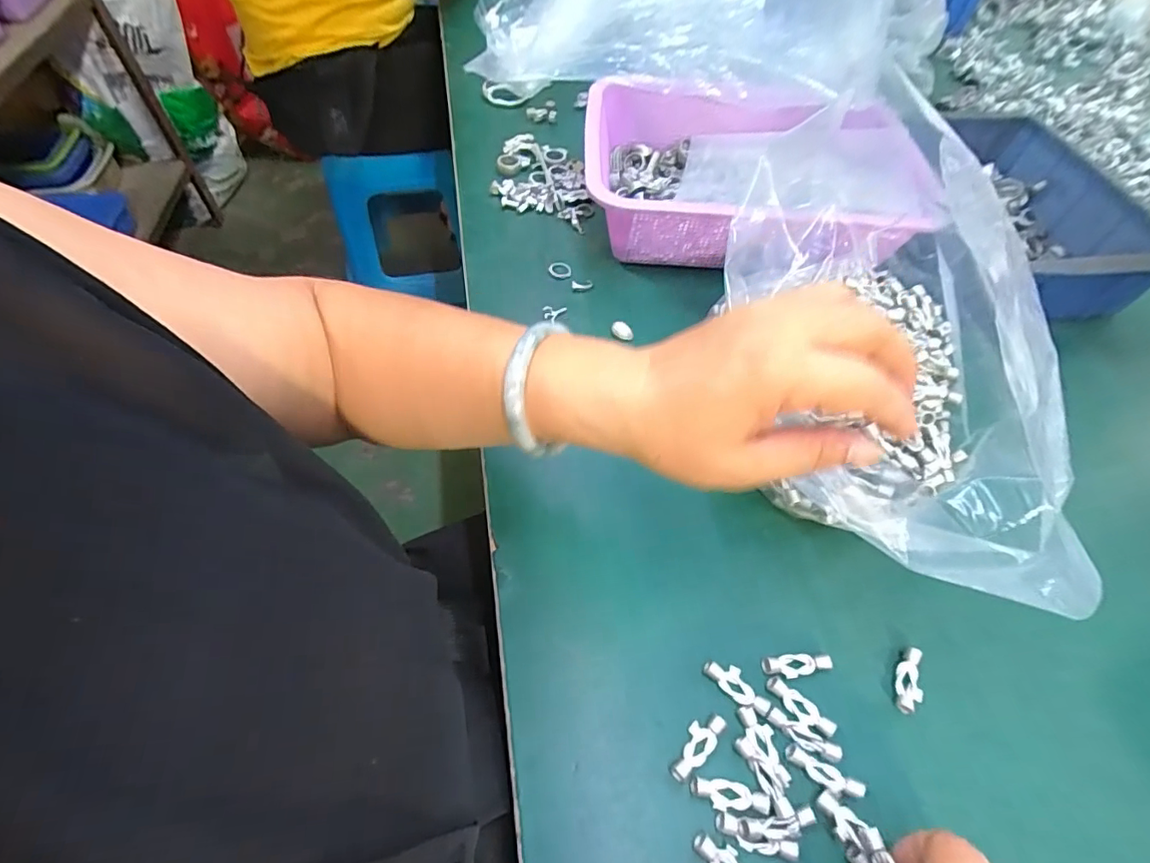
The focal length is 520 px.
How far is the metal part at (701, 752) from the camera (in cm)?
26.9
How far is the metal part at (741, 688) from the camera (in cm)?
28.5
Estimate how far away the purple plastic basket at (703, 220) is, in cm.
49.3
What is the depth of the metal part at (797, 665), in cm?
29.3
